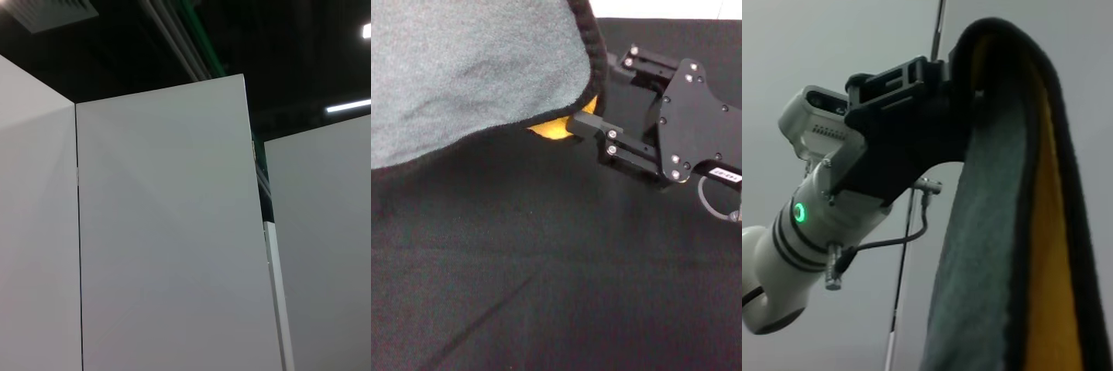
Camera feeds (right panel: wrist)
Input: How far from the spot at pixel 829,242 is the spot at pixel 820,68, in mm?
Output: 397 mm or so.
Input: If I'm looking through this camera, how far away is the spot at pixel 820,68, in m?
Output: It's 0.820 m away.
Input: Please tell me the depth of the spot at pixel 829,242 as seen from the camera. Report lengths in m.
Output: It's about 0.476 m away.
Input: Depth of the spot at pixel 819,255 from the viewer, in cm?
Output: It's about 49.1 cm away.
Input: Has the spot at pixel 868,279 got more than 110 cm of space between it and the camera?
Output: No
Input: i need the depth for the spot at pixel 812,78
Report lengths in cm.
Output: The camera is 81.6 cm from the spot at pixel 812,78.
